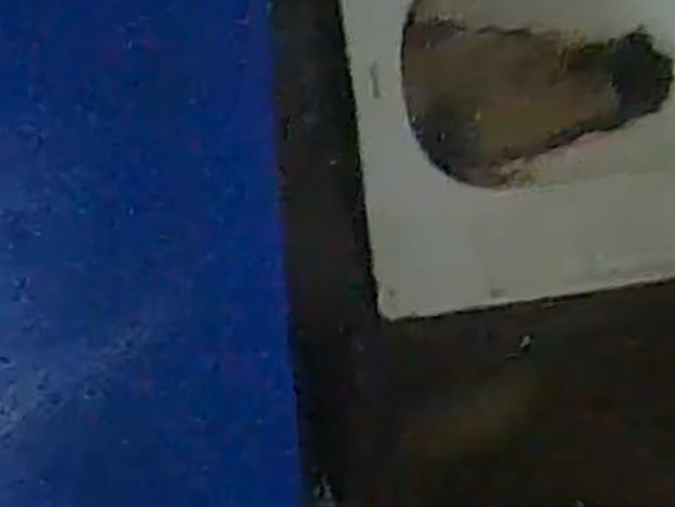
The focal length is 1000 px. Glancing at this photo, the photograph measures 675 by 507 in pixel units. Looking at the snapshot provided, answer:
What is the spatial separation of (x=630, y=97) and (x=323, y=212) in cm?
37.3

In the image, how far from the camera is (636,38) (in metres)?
1.05

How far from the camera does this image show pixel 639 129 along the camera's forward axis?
42.91 inches

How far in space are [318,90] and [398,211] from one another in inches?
5.06

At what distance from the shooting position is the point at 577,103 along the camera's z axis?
1.05 meters

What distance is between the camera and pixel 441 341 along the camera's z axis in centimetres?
89.8

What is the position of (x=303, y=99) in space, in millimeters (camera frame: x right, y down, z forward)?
(-32, -136, 906)

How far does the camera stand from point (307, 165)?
914 millimetres

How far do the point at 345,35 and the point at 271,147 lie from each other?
0.831ft

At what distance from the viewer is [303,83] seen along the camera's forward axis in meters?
0.91

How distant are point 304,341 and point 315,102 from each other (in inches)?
8.43

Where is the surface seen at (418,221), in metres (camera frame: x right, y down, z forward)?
(0.071, -0.027, 0.908)

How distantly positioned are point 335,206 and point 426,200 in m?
0.08

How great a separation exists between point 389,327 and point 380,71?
0.23 m

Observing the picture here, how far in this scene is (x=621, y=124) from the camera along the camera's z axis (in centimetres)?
109.4

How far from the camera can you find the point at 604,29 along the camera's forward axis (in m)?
1.03

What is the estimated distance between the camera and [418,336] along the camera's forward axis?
0.90m

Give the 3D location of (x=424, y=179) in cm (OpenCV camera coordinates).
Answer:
(7.6, -6.4, 91.0)
